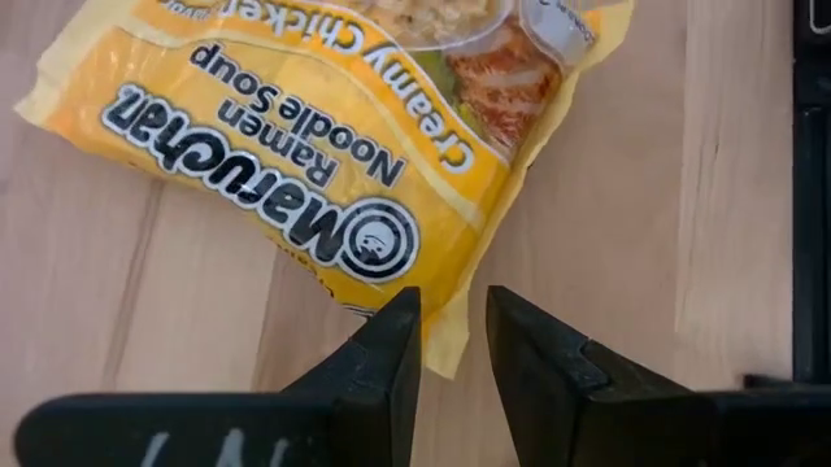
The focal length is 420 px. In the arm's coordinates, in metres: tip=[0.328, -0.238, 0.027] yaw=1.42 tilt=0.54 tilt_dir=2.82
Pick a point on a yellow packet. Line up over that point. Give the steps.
Yellow packet: pixel (340, 136)
Going straight down, the gripper lands at: (454, 310)
Gap right in the image ≈ -0.032 m
Gap up in the image ≈ 0.048 m
Image right, in the arm's axes = (cos(yaw), sin(yaw)) = (cos(1.42), sin(1.42)) = (0.150, 0.989)
Image up, in the arm's axes = (-sin(yaw), cos(yaw)) = (-0.989, 0.150)
Move = gap right × image right + gap up × image up = -0.032 × (0.150, 0.989) + 0.048 × (-0.989, 0.150) = (-0.052, -0.024) m
Goal = tip + move = (0.328, -0.238) + (-0.052, -0.024) = (0.276, -0.262) m
Length of the move = √((-0.052)² + (-0.024)²) = 0.057 m
Lined up before moving (within 0.02 m)? 0.057 ≥ 0.02, so no
